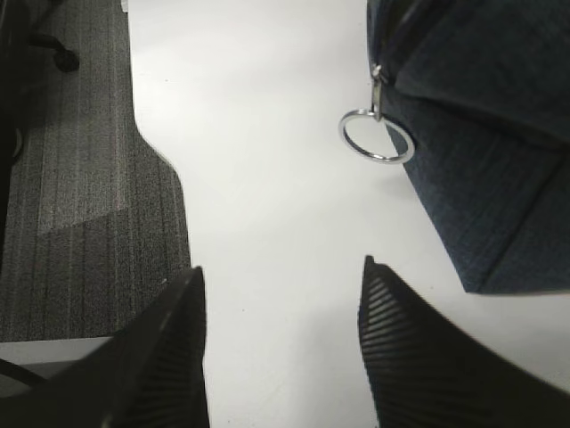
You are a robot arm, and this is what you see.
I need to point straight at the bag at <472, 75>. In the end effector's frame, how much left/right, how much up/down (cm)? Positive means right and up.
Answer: (4.9, 5.5)
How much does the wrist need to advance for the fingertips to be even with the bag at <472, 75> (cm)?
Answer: 1.4
